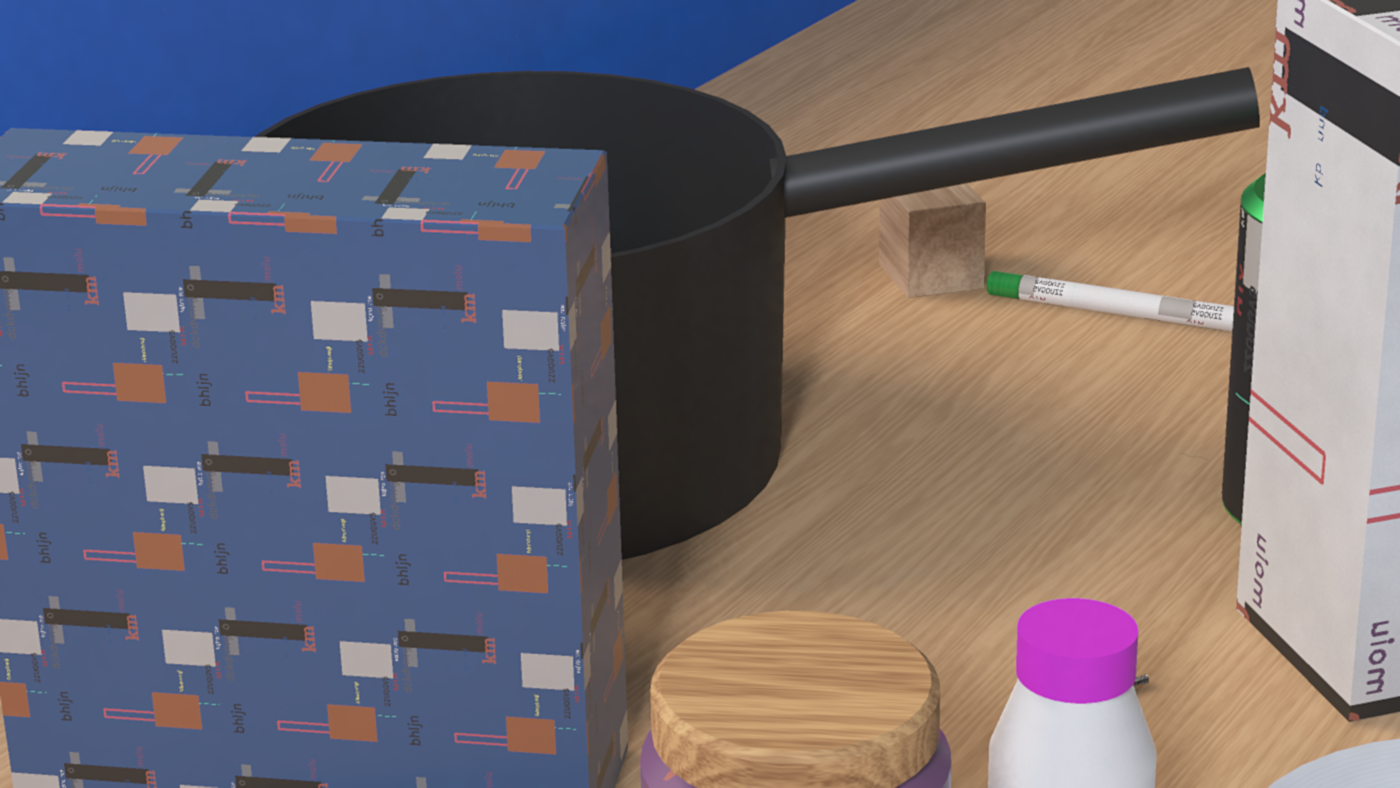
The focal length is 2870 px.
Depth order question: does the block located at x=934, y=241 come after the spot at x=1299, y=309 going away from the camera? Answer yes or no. yes
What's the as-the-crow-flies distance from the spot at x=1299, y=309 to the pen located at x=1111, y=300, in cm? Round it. I'd say 29 centimeters.
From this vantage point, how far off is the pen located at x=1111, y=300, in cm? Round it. It's 117 centimeters away.
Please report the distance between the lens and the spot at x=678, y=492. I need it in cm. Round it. 100 centimeters.
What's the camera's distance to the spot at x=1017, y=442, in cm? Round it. Around 107 centimeters.
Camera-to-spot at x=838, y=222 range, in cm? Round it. The spot at x=838, y=222 sits about 128 centimeters away.
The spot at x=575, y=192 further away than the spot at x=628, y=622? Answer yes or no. no
